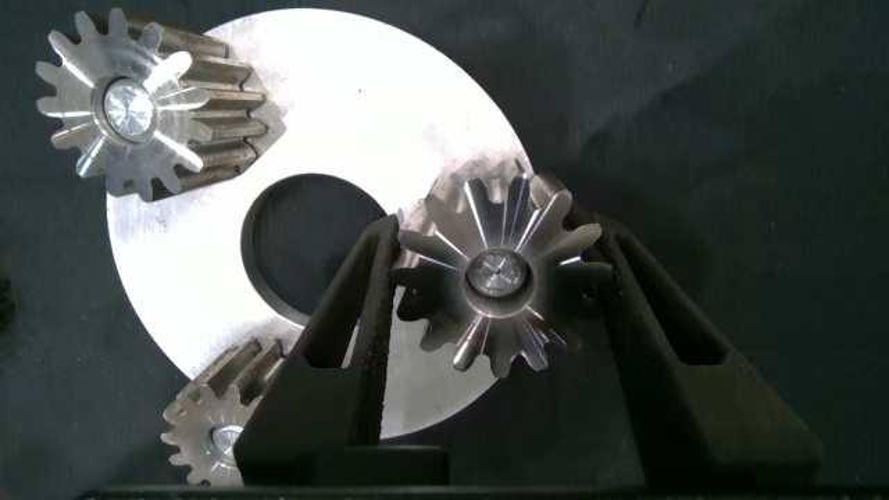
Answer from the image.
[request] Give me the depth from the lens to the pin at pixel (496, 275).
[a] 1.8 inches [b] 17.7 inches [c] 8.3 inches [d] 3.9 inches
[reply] [d]
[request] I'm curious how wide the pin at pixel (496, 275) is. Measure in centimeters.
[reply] 1.3 centimeters.
